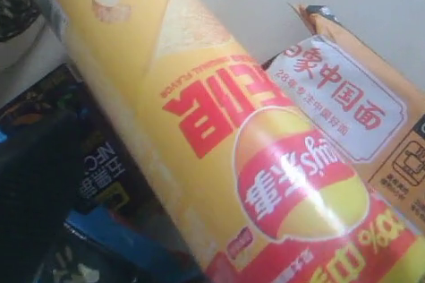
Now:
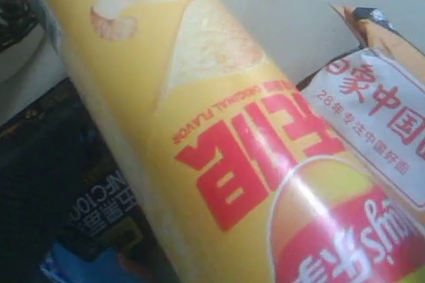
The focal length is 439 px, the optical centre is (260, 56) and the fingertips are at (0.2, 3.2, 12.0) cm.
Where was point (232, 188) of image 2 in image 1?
[206, 127]
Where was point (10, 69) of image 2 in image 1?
[11, 59]
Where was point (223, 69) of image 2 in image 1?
[199, 44]
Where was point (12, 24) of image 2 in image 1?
[17, 17]
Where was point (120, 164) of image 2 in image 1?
[114, 121]
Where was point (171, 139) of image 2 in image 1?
[159, 94]
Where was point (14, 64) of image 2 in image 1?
[14, 54]
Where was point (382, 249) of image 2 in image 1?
[315, 166]
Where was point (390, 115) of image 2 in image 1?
[333, 88]
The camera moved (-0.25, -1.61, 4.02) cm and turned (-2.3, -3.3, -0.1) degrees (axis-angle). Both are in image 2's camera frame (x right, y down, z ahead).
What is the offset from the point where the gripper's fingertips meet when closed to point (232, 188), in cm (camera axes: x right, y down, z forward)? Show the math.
Match in image 1: (206, 127)
Lens distortion: small
With the camera's turn undone = (206, 127) rotated by (2.3, 3.3, 0.1) degrees = (232, 109)
Disparity in y = 109 - 188 = -79 px
Pixels from centre = 109 - 56 = 53 px
Depth = (focal length * move down - pixels from centre * move ahead) / disparity = (439 * (-1.61) - 53 * 4.02) / (-79) = (-706.79 - 213.06) / (-79) = -919.85 / (-79) = 11.6 cm
Right of the camera = (x - centre x) * depth / focal length = (232 - 260) * 11.6 / 439 = -0.7 cm
Down from the camera = (y - centre y) * depth / focal length = (188 - 56) * 11.6 / 439 = 3.5 cm
From the fingertips = (right, down, depth) - fingertips = (-0.7, 3.5, 11.6) - (0.2, 3.2, 12.0) = (-0.9, 0.3, -0.4) cm
Between the fingers? yes
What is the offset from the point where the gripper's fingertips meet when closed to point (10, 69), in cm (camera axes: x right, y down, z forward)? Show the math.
Match in image 1: (11, 59)
Lens distortion: small
With the camera's turn undone = (11, 59) rotated by (2.3, 3.3, 0.1) degrees = (43, 41)
Disparity in x = 43 - 10 = 33 px
Pixels from centre = 43 - 260 = -217 px
Depth = (focal length * move right - pixels from centre * move ahead) / disparity = (439 * (-0.25) - (-217) * 4.02) / 33 = (-109.75 - (-872.34)) / 33 = 762.59 / 33 = 23.1 cm
Right of the camera ~ -13.0 cm
Down from the camera ~ 0.7 cm
From the fingertips = (right, down, depth) - fingertips = (-13.0, 0.7, 23.1) - (0.2, 3.2, 12.0) = (-13.2, -2.5, 11.1) cm
Between the fingers? no
